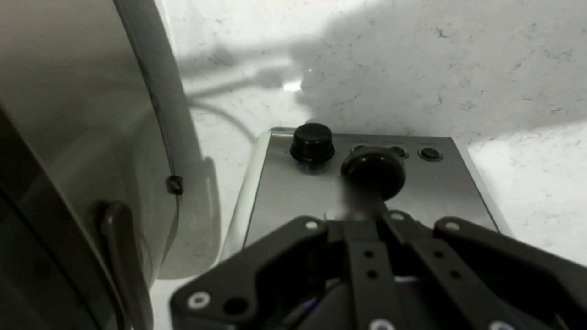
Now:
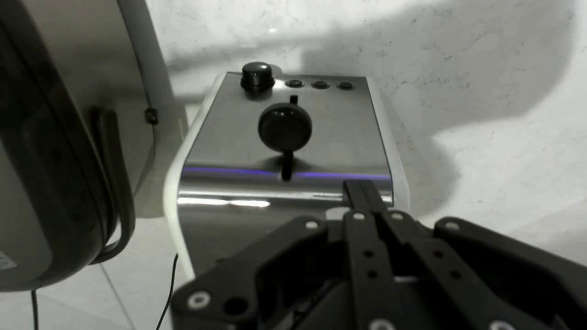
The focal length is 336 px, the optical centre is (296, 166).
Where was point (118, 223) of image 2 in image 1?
[131, 326]
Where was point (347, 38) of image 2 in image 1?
[425, 87]
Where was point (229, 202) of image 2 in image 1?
out of view
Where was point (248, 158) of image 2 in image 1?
hidden
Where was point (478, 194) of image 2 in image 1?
hidden
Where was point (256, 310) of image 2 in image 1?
on the gripper
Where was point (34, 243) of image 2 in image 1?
out of view
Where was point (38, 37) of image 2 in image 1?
[12, 133]
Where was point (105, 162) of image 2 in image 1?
[114, 272]
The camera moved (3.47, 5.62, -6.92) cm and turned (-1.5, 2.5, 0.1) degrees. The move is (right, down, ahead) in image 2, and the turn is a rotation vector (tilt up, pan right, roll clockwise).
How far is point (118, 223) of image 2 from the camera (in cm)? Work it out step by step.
In image 1: (131, 326)
Lens distortion: small
Without the rotation = (131, 326) rotated by (1.5, -2.5, -0.1) degrees = (115, 319)
Parallax in y = 319 - 223 = 96 px
Pixels from centre = 319 - 166 = 153 px
Depth = (focal length * move down - pixels from centre * move ahead) / parallax = (336 * 5.62 - 153 * (-6.92)) / 96 = (1888.32 - (-1058.76)) / 96 = 2947.08 / 96 = 30.7 cm
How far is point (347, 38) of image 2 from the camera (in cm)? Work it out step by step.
In image 1: (425, 87)
Lens distortion: small
Without the rotation = (425, 87) rotated by (1.5, -2.5, -0.1) degrees = (409, 79)
Parallax in x = 409 - 347 = 62 px
Pixels from centre = 409 - 296 = 113 px
Depth = (focal length * move right - pixels from centre * move ahead) / parallax = (336 * 3.47 - 113 * (-6.92)) / 62 = (1165.92 - (-781.96)) / 62 = 1947.88 / 62 = 31.4 cm
